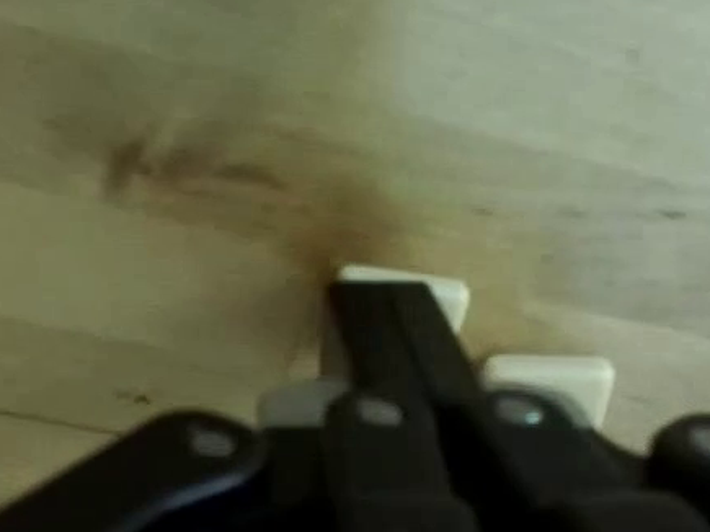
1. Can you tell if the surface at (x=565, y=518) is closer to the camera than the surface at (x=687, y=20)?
yes
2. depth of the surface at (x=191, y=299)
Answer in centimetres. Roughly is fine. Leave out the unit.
17
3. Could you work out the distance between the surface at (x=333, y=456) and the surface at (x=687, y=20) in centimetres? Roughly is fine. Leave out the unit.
8
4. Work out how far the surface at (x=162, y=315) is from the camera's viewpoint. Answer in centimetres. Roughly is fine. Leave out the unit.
17
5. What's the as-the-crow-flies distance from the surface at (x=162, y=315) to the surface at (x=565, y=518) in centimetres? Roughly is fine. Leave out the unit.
8
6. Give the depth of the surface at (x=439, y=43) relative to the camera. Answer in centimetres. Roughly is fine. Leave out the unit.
15
